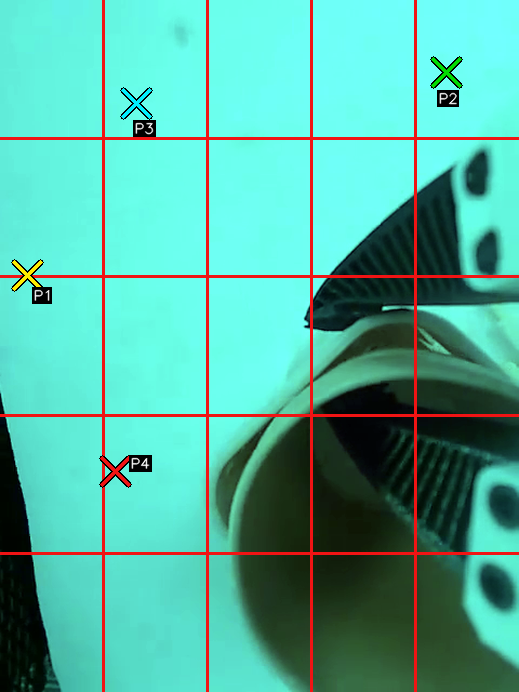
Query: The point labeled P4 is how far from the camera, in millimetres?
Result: 267
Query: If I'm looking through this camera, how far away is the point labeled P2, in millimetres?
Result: 226
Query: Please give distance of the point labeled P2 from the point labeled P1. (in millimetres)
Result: 228
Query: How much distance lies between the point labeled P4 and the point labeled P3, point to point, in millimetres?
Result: 191
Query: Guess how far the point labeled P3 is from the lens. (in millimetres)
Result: 239
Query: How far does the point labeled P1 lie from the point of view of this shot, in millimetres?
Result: 256
